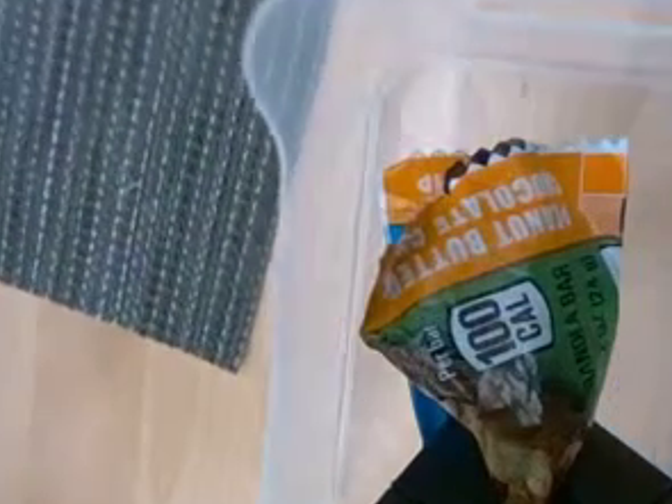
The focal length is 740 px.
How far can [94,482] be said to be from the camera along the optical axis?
0.294 m

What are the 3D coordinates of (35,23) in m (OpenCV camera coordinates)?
(-0.104, -0.079, 0.274)

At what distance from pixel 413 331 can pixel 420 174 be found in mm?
18

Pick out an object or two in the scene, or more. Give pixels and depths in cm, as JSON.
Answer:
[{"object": "granola bar", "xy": [504, 302], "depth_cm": 7.5}]

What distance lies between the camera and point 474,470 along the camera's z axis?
2.97 inches

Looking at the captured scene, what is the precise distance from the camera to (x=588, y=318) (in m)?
0.076

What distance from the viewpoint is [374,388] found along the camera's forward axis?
10.10 inches

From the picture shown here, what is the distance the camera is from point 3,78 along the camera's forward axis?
280mm

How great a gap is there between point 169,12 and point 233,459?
16.0 cm

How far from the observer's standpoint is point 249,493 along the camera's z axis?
276 mm

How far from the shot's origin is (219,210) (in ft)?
0.865

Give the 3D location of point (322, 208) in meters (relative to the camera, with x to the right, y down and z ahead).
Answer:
(-0.004, -0.014, 0.253)

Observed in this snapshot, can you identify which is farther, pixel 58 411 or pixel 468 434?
pixel 58 411

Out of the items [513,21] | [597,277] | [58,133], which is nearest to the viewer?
[597,277]

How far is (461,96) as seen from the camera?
236mm

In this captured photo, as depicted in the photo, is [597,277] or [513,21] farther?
[513,21]

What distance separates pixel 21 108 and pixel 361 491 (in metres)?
0.185
